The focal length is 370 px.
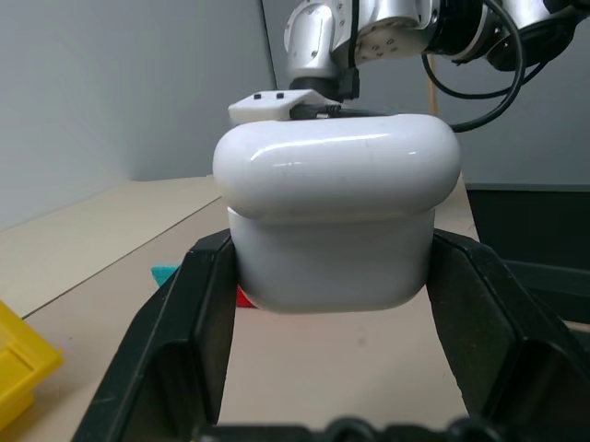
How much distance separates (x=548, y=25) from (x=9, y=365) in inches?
17.28

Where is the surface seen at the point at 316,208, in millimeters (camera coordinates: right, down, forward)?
(4, -3, 73)

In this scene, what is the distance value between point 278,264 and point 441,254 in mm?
39

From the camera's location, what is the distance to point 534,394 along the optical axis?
62 mm

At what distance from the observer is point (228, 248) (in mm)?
86

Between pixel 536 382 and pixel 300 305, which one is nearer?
pixel 536 382

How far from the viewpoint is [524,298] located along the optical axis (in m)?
0.064

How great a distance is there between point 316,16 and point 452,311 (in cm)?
29.9

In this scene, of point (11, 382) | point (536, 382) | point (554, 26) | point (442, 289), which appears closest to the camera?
point (536, 382)

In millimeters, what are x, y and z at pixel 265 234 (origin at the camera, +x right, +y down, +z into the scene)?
(-7, 2, 83)

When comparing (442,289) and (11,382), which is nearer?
(442,289)

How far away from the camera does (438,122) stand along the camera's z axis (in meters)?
0.071

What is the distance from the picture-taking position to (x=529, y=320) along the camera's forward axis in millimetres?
61

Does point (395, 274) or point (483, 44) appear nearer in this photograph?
point (395, 274)

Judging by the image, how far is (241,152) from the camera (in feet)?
0.228

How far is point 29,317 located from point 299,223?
339mm

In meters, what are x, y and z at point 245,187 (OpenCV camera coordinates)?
(-0.010, -0.007, 0.072)

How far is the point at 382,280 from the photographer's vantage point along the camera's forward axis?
87 mm

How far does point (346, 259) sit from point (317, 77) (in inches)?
10.53

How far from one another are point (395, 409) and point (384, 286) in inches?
3.74

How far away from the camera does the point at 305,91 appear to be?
264 millimetres

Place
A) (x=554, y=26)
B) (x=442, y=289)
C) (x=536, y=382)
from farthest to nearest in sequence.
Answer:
1. (x=554, y=26)
2. (x=442, y=289)
3. (x=536, y=382)

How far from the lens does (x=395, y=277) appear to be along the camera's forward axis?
0.086 metres
